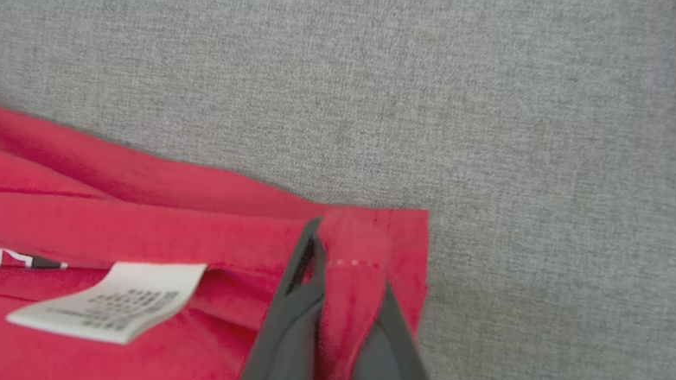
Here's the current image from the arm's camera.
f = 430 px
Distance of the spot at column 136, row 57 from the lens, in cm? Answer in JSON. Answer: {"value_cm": 16.0}
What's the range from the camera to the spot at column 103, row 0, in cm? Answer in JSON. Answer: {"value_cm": 16.3}
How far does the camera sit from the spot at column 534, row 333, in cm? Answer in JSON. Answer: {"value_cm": 14.4}
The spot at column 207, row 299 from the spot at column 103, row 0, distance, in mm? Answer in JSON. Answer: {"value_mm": 126}
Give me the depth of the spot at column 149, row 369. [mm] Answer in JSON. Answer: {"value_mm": 156}
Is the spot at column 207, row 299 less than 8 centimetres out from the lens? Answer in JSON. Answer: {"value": false}
